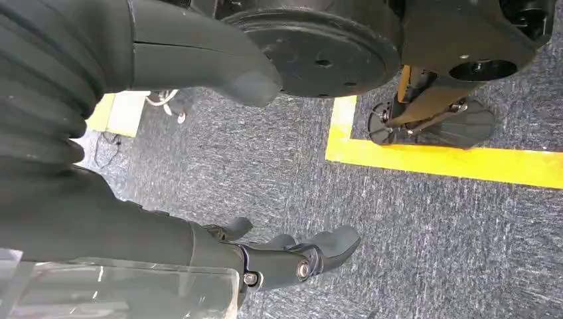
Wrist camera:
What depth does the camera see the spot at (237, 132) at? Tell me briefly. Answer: Depth: 986 millimetres.
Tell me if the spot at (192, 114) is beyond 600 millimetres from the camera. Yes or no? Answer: yes
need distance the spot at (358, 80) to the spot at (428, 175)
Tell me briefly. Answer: 511 millimetres
